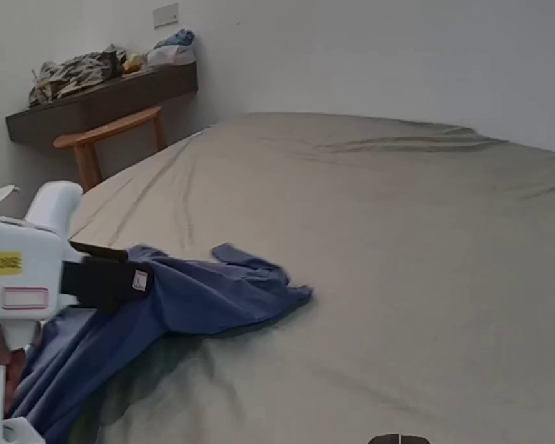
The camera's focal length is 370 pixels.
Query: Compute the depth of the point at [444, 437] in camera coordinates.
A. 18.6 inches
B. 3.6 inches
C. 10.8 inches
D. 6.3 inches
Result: C.
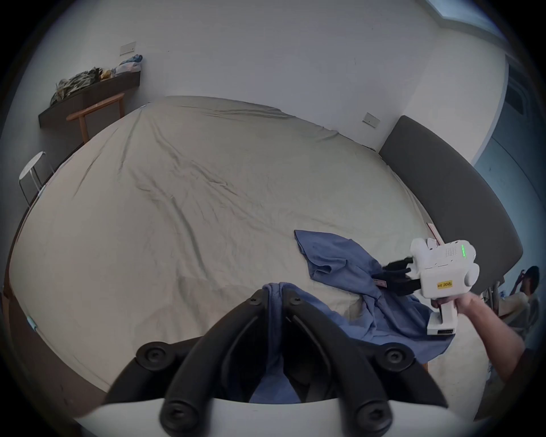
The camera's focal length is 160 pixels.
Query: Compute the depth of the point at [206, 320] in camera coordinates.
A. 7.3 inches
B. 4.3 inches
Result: A.
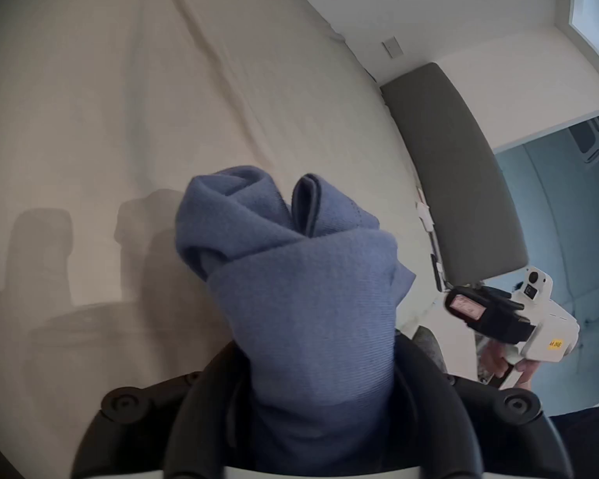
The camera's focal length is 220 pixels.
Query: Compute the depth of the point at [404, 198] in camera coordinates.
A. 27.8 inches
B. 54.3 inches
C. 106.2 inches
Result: A.
